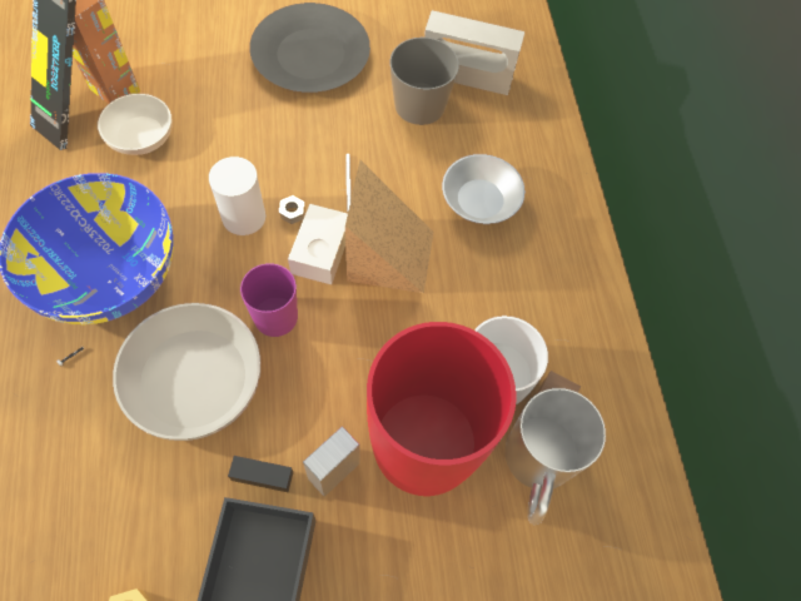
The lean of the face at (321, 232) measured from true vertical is 89 deg.
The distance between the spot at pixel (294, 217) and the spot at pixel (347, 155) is 108 millimetres.
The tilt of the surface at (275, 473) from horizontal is 0 deg.
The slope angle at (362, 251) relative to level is 89 deg.
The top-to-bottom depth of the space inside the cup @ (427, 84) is 67 millimetres.
